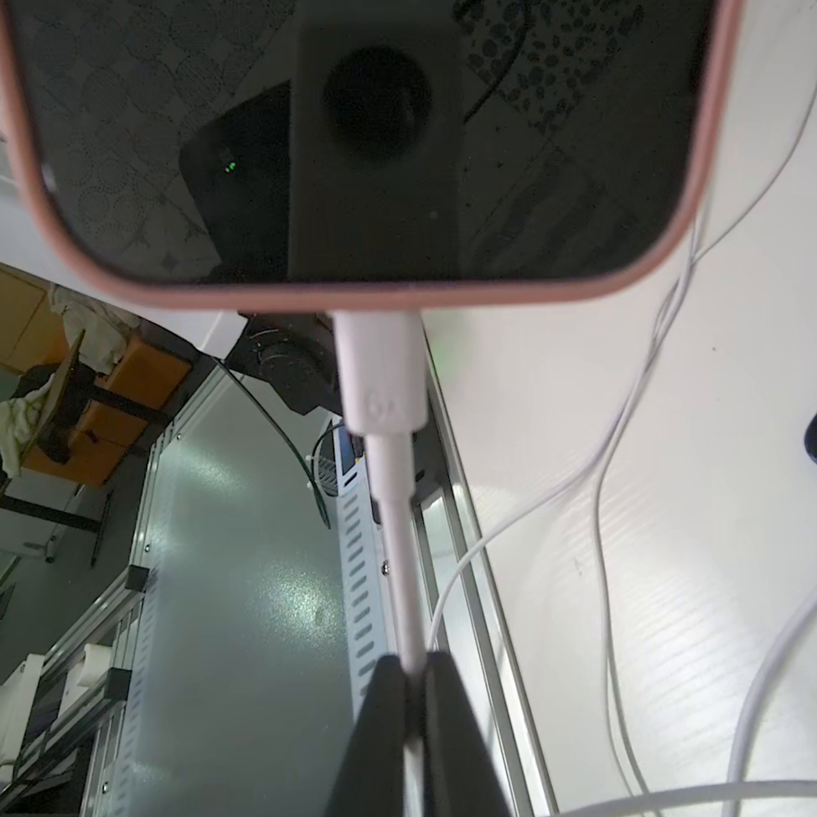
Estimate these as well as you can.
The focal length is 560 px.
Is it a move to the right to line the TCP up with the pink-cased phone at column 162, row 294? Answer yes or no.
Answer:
No
